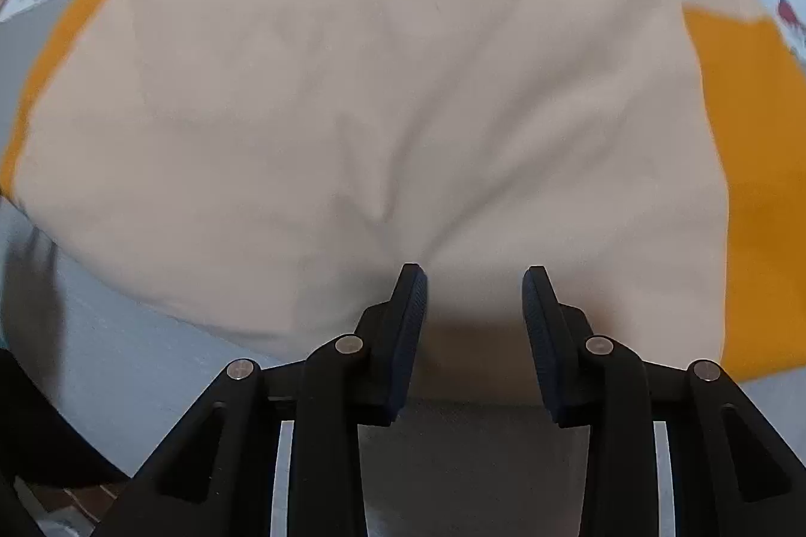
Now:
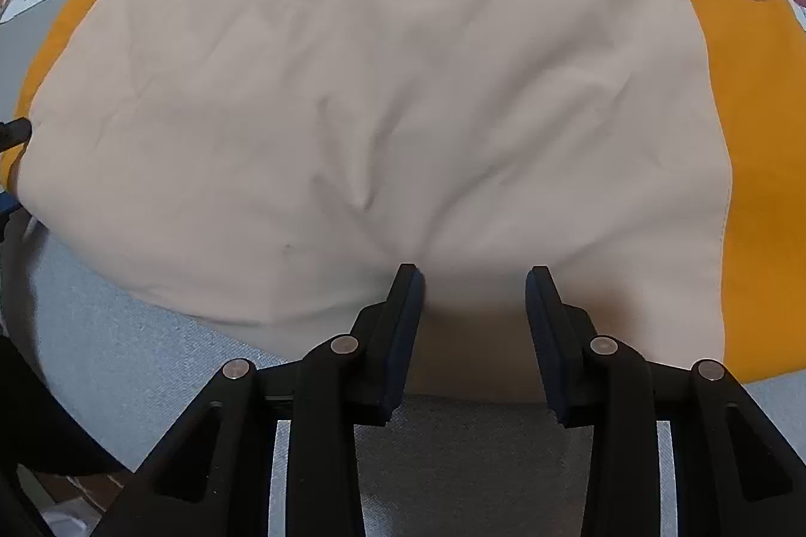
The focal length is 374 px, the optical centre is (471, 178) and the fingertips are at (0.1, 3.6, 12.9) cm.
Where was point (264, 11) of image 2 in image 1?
[278, 26]
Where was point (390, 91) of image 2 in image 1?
[404, 109]
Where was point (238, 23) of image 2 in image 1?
[252, 37]
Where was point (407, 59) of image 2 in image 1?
[420, 78]
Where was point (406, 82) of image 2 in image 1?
[419, 100]
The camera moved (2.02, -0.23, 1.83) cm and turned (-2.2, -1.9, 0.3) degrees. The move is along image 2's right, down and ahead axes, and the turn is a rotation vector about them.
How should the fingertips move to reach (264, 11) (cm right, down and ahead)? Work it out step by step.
Same point in image 1: (278, 26)
Lens distortion: too large to triangulate
Depth by eye: about 15.8 cm
Right of the camera: about -10.8 cm
Down from the camera: about -8.7 cm
Offset = (right, down, depth) - fingertips = (-10.8, -8.7, 15.8) - (0.1, 3.6, 12.9) = (-10.9, -12.3, 2.9) cm
Between the fingers? no
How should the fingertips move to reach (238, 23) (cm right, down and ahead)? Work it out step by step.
Same point in image 1: (252, 37)
Lens distortion: too large to triangulate
Depth by eye: about 15.6 cm
Right of the camera: about -12.3 cm
Down from the camera: about -8.2 cm
Offset = (right, down, depth) - fingertips = (-12.3, -8.2, 15.6) - (0.1, 3.6, 12.9) = (-12.4, -11.8, 2.7) cm
Between the fingers? no
